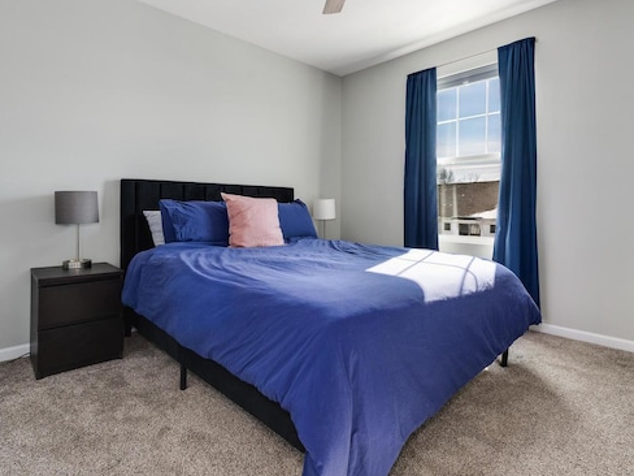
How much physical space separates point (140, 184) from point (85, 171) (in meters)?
0.39

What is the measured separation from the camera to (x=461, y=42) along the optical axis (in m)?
3.48

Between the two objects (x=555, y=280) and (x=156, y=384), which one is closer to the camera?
(x=156, y=384)

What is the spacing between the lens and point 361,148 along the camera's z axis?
177 inches

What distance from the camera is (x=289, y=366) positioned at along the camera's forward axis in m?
1.28

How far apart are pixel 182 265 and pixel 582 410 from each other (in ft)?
7.46

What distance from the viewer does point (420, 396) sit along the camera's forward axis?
1416 mm

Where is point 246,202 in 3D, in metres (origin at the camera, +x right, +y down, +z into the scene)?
(-0.58, -0.31, 3.02)

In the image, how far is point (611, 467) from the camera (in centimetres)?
147

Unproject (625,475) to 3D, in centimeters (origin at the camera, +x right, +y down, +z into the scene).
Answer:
(119, 91, 143)

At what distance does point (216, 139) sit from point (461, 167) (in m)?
2.51

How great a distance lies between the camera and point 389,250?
2722 mm

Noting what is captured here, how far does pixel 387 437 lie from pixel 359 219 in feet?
11.4

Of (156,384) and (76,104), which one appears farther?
(76,104)

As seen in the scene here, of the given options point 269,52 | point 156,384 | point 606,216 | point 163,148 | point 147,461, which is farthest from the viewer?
point 269,52

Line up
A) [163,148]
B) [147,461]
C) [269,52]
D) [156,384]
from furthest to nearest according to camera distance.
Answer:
[269,52] → [163,148] → [156,384] → [147,461]

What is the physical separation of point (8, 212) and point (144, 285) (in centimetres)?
108

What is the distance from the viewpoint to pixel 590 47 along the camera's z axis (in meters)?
2.71

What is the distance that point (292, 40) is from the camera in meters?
3.68

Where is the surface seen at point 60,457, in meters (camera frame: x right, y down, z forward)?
(-1.04, 0.88, 1.57)

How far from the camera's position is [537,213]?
3.06 m

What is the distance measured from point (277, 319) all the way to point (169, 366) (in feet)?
4.65
